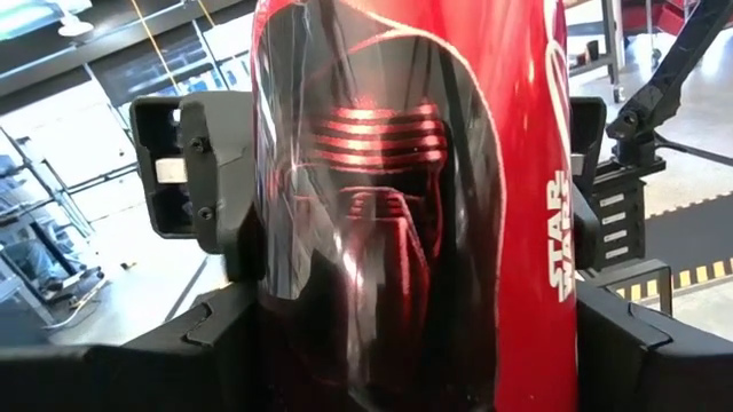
Tell me how far the end effector's fingertips are from the red can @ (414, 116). (in cm)
6 cm.
